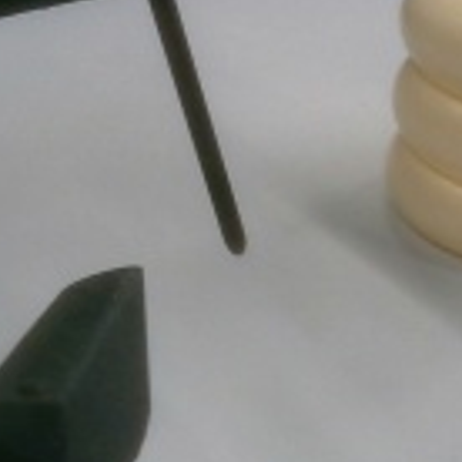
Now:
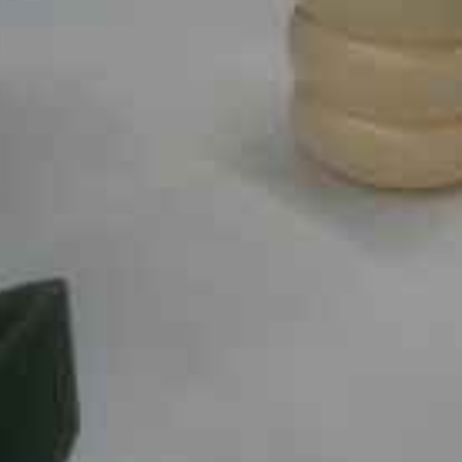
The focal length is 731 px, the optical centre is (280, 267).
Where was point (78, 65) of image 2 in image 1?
[162, 90]
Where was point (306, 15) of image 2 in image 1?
[417, 70]
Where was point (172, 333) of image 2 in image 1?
[249, 398]
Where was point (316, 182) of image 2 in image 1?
[404, 243]
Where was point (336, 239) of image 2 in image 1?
[425, 310]
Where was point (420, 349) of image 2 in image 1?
out of view
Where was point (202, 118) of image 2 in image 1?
[287, 161]
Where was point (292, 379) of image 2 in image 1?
out of view
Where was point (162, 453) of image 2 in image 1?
out of view
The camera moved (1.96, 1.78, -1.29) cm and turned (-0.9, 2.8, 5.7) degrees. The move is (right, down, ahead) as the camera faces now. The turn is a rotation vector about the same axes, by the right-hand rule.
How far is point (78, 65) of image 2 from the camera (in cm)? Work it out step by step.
Match in image 1: (162, 90)
Lens distortion: small
Without the rotation = (162, 90) rotated by (0.9, -2.8, -5.7) degrees = (107, 91)
Shift in x = 107 - 78 = 29 px
Pixels from centre = 107 - 280 = -173 px
Depth = (focal length × move right - pixels from centre × move ahead) / shift = (731 × 1.96 - (-173) × (-1.29)) / 29 = (1432.76 - 223.17) / 29 = 1209.59 / 29 = 41.7 cm
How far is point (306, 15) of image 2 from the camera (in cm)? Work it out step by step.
Match in image 1: (417, 70)
Lens distortion: small
Without the rotation = (417, 70) rotated by (0.9, -2.8, -5.7) degrees = (360, 48)
Shift in x = 360 - 306 = 54 px
Pixels from centre = 360 - 280 = 80 px
Depth = (focal length × move right - pixels from centre × move ahead) / shift = (731 × 1.96 - 80 × (-1.29)) / 54 = (1432.76 - (-103.2)) / 54 = 1535.96 / 54 = 28.4 cm
